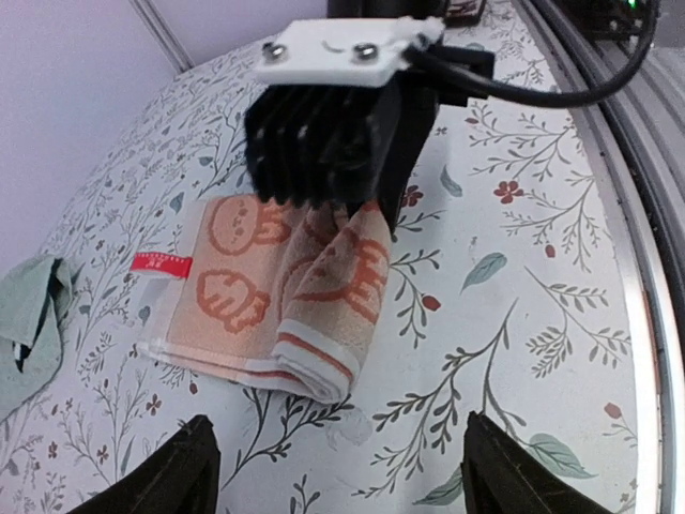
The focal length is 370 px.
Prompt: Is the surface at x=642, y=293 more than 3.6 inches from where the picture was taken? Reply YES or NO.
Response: YES

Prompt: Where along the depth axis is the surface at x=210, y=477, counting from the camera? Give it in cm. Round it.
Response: 9 centimeters

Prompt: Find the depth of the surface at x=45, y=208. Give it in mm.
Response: 470 millimeters

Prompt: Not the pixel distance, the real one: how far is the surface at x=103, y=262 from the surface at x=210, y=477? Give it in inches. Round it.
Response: 13 inches

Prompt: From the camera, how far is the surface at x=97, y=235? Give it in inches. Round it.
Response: 15 inches

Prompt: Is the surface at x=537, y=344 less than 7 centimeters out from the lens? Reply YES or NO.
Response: NO

